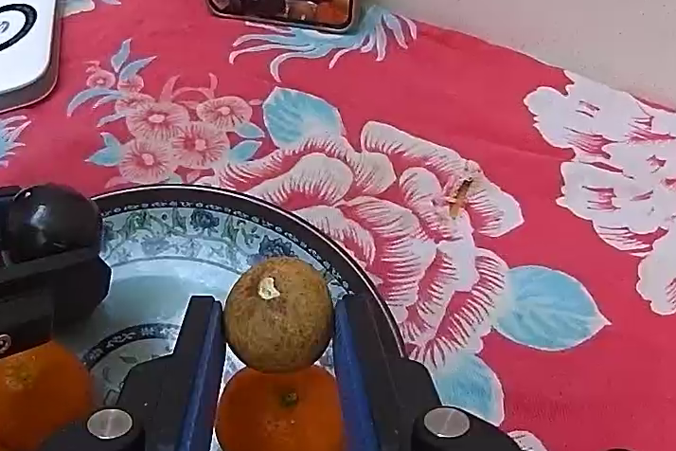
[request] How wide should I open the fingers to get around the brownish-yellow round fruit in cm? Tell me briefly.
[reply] Looks like 2.2 cm.
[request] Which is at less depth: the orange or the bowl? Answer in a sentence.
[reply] The orange is nearer the lens.
